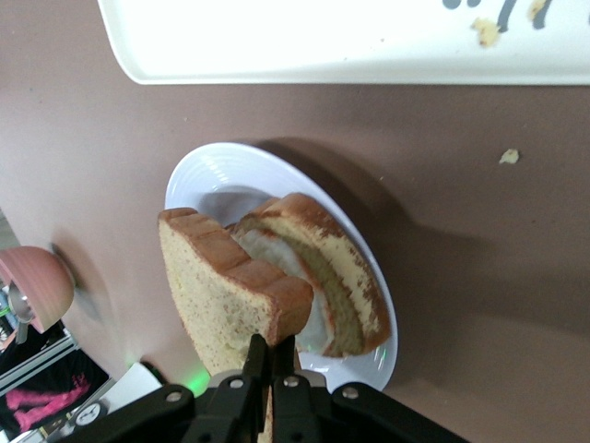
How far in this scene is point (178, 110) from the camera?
0.971ft

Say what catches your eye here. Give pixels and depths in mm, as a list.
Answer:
- plate [198, 180]: 266 mm

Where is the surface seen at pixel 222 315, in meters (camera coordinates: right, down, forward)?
(-0.036, 0.045, 0.173)

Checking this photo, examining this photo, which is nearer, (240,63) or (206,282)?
(206,282)

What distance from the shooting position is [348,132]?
0.21 m

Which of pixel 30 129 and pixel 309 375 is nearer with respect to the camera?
pixel 309 375

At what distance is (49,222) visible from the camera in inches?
27.95

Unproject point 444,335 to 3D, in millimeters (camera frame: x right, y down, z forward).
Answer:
(93, 71, 224)

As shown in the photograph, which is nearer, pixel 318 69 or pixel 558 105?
pixel 558 105

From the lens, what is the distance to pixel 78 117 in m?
0.42

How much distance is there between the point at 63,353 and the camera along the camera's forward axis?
1136 millimetres

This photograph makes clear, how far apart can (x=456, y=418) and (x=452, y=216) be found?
0.15 m

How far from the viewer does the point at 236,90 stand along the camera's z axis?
247mm

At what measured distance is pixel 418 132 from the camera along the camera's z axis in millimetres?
181

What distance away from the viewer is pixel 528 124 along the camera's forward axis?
5.95 inches

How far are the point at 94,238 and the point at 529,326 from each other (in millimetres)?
590

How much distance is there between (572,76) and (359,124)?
0.314 feet

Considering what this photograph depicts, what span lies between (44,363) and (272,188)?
126.7 centimetres
